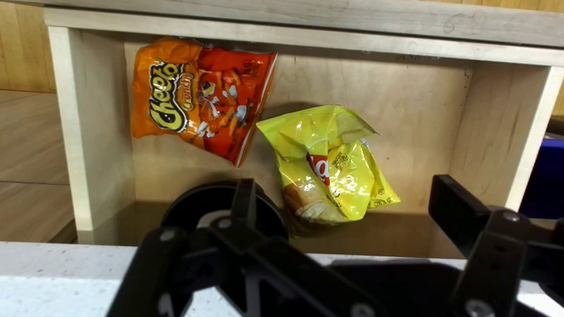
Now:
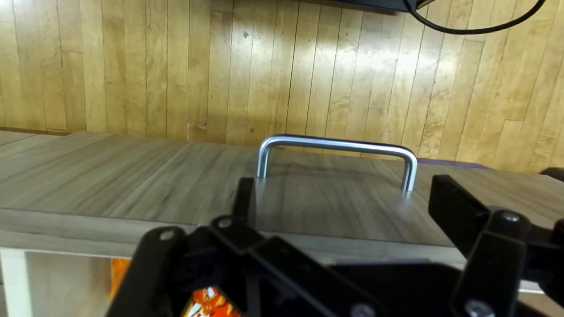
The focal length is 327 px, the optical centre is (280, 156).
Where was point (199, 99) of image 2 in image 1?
hidden
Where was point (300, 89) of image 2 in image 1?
hidden
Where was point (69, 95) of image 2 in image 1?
hidden
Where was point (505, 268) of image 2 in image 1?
on the gripper
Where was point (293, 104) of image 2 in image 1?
hidden
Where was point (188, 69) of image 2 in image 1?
hidden
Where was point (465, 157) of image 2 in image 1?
hidden
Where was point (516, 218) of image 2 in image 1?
on the gripper
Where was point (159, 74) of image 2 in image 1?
hidden
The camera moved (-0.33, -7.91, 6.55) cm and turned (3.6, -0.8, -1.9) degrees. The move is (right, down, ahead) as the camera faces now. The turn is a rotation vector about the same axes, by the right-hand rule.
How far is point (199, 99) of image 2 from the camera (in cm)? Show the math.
In image 1: hidden, so can't triangulate
Depth ≈ 90.3 cm
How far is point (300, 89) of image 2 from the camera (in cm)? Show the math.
In image 1: hidden, so can't triangulate
Depth ≈ 89.7 cm
